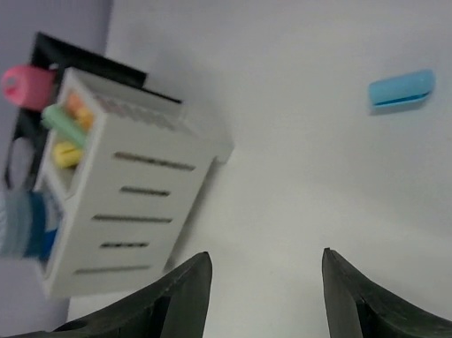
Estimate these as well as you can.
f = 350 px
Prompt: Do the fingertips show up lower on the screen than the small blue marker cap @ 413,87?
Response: Yes.

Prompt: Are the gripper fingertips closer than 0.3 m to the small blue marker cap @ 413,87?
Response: Yes.

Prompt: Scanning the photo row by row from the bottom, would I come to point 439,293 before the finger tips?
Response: Yes.

